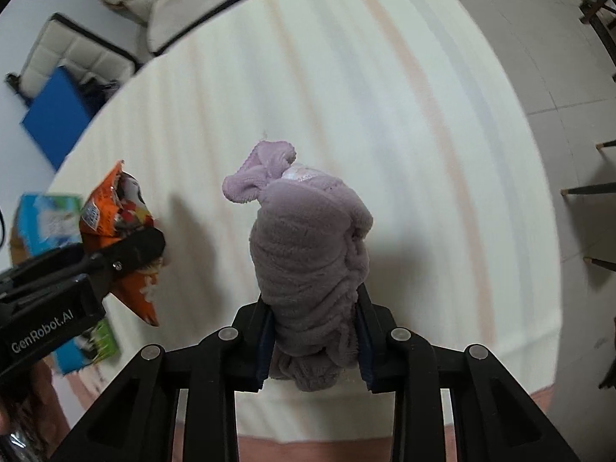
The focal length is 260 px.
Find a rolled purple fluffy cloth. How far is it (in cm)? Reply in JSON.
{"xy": [307, 250], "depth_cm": 8.5}
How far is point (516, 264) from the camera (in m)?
0.142
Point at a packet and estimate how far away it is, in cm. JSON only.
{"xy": [116, 216], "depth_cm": 14.0}
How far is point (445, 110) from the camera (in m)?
0.153
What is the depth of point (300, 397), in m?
0.193
